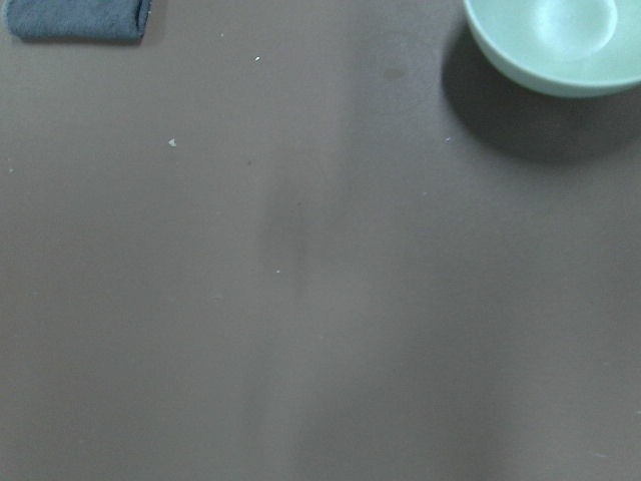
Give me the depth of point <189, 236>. 12.7 in.
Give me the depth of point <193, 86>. 13.2 in.
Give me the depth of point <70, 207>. 13.7 in.
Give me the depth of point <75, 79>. 14.1 in.
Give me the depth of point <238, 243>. 12.4 in.
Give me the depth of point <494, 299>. 10.9 in.
